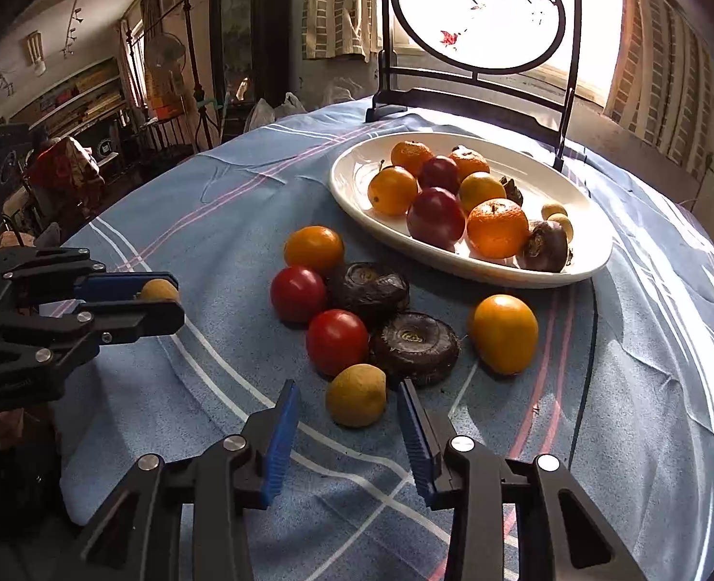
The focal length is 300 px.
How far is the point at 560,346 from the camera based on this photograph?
0.486 ft

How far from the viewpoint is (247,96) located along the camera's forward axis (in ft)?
4.447

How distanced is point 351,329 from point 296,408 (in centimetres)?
4.4

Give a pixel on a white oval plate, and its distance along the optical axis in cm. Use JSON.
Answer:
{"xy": [583, 269], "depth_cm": 14.5}

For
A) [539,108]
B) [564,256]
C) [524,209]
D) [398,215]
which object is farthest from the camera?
[539,108]

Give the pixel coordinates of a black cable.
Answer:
(589,370)

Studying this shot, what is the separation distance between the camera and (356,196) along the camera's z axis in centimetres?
24.2

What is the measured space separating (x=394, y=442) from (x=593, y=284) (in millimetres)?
201

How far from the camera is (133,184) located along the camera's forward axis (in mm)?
2256

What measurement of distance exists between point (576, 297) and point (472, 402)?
123 millimetres

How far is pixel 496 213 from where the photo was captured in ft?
0.568

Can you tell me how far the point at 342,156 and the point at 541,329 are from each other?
221 millimetres

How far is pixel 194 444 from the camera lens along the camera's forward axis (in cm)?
11.1

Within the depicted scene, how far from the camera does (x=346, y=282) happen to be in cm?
15.9

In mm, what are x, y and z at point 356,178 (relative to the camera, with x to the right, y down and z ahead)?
(0, -103, 261)

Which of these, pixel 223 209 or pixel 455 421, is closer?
pixel 455 421

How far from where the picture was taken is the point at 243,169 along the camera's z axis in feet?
1.091

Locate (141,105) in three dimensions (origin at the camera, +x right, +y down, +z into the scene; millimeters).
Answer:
(-2384, -2157, 2180)

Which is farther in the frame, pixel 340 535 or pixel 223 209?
pixel 223 209
